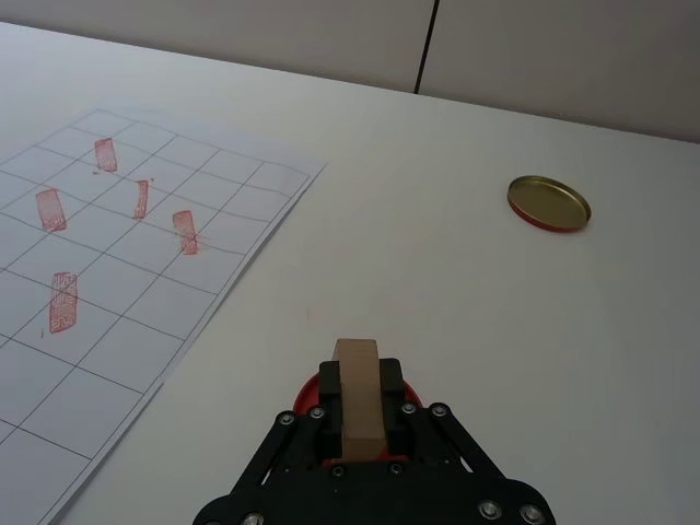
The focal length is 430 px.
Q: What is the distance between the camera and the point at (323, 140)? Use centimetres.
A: 37.0 centimetres
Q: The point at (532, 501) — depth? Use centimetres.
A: 10.4 centimetres
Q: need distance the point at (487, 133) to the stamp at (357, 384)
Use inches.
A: 13.0 inches
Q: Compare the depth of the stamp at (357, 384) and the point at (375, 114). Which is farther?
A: the point at (375, 114)
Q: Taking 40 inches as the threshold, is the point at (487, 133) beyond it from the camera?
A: no
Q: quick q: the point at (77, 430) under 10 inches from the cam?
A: yes
